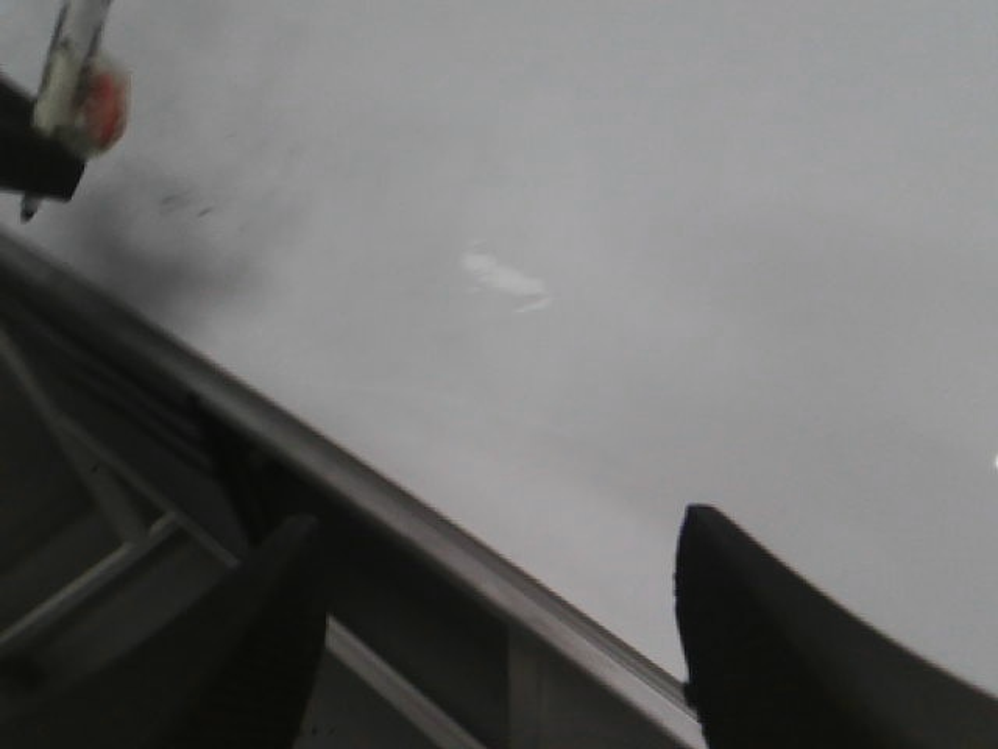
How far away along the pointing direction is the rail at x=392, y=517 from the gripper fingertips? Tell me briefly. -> About 8.2 in, forward only.
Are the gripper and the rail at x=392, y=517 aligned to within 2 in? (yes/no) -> no
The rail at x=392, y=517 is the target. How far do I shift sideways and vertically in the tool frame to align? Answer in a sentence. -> The gripper should go 2.0 in left and 4.8 in down.
